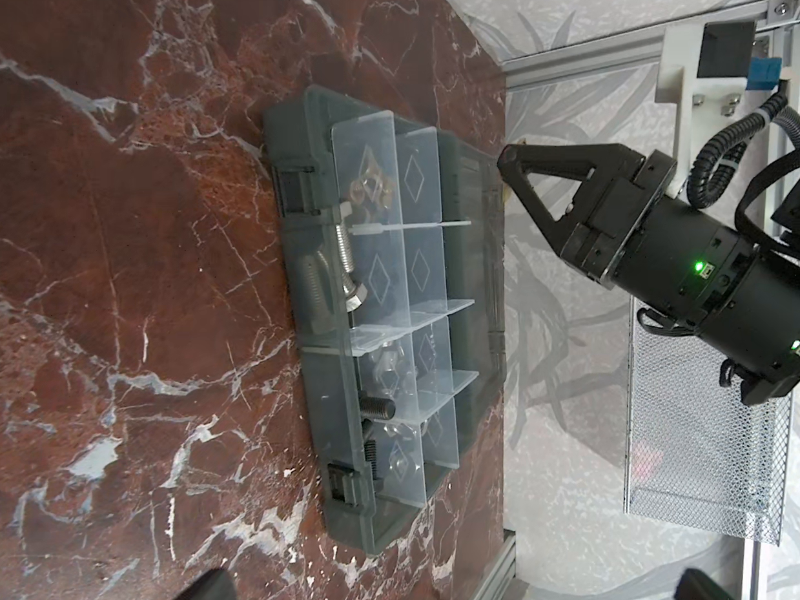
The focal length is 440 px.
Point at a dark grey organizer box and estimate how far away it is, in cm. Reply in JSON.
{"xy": [425, 241], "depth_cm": 37.8}
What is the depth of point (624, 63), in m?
0.627
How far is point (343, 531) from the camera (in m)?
0.325
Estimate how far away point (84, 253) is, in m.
0.193
